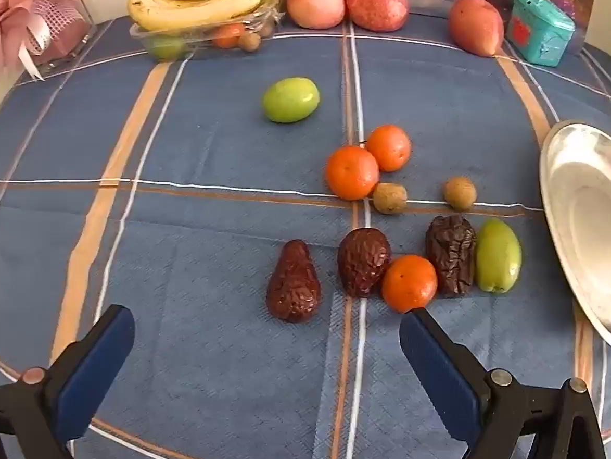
> Please work out how wide the tangerine at (352, 173) is. Measure in centimeters. Reply in plain English.
Somewhere near 3.9 cm.
> Depth estimate for the tangerine at (352, 173), please. Measure in centimeters. Reply in plain English.
The tangerine at (352, 173) sits about 21.7 cm away.
> Q: distance between the green fruit at (497, 243) and the small brown fruit at (364, 255)? Measure in centimeters. Reply in plain English.
Around 9.7 cm, point to point.
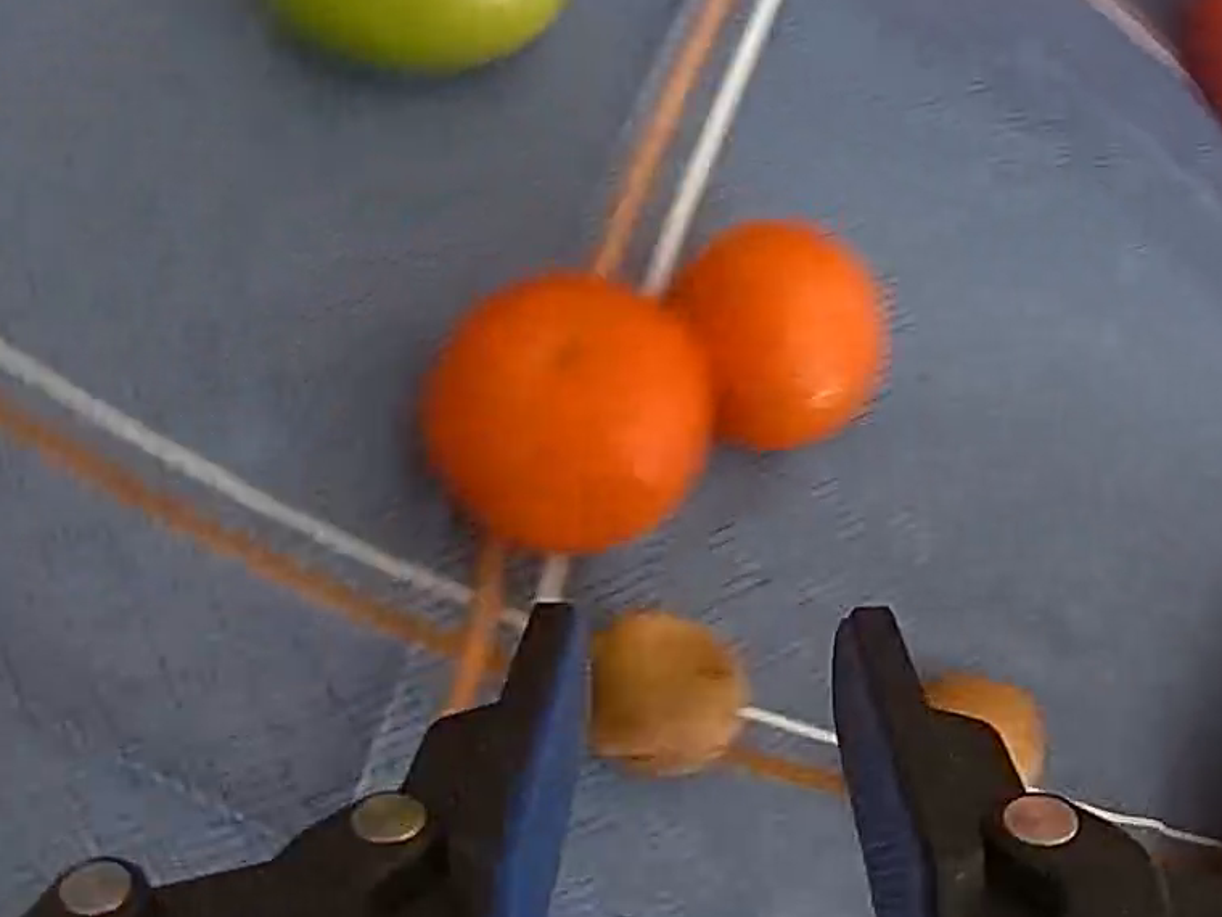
> Depth estimate for the tangerine at (563, 412), please. Measure in centimeters. Reply in plain English.
The tangerine at (563, 412) sits about 12.5 cm away.
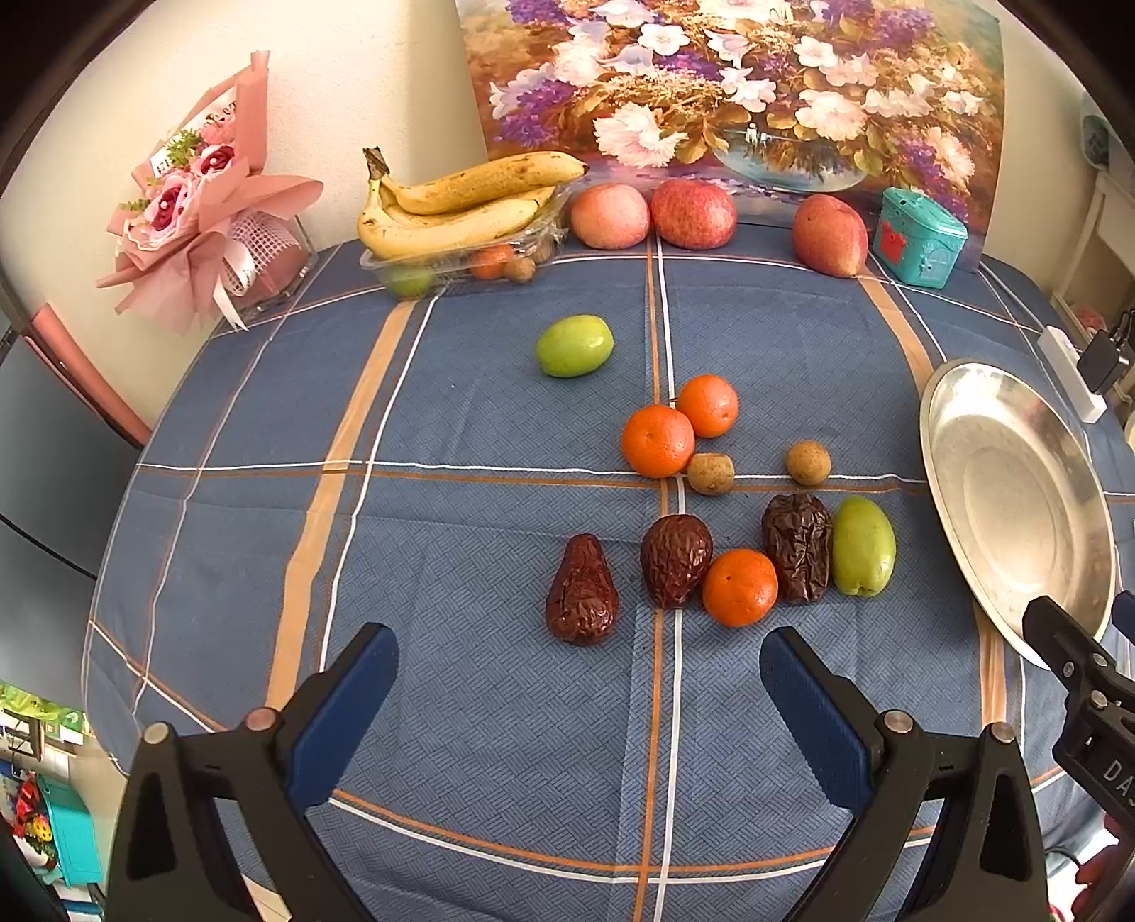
> Depth estimate for the tangerine at (656, 433), please. Measure in centimeters. Reply in plain English.
The tangerine at (656, 433) sits about 22.2 cm away.
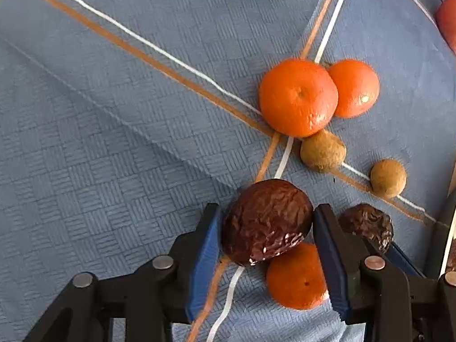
> Depth estimate for the small brown fruit at (323, 151), please. Measure in centimeters. Reply in plain English.
The small brown fruit at (323, 151) sits about 14.0 cm away.
